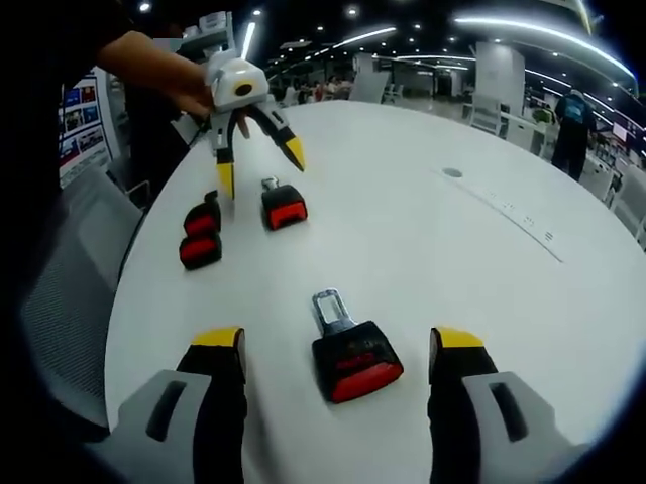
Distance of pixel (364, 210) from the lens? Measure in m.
0.268 m

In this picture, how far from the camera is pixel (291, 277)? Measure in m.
0.196 m

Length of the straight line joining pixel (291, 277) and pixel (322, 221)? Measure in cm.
9.0 cm

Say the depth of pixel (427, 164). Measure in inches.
14.6 in

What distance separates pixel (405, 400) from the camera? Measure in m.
0.103 m

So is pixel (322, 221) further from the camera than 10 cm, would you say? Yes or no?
Yes

